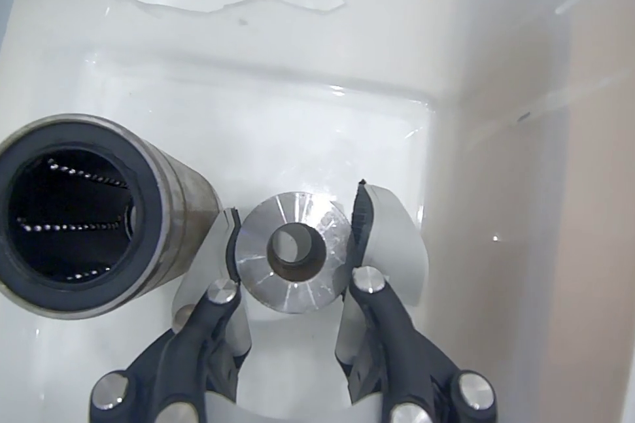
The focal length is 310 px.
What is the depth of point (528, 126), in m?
0.096
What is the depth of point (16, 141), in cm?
7.6
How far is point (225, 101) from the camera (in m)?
0.146
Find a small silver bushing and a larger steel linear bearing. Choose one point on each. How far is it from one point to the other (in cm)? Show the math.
Small silver bushing: pixel (259, 263), depth ~ 9.6 cm
Larger steel linear bearing: pixel (180, 206), depth ~ 8.3 cm
Difference in the image plane ~ 2.6 cm
Depth difference = 9.6 - 8.3 = 1.3 cm
Total distance = sqrt(difference in the image plane**2 + depth difference**2) = sqrt(2.6**2 + 1.3**2) = 2.9 cm
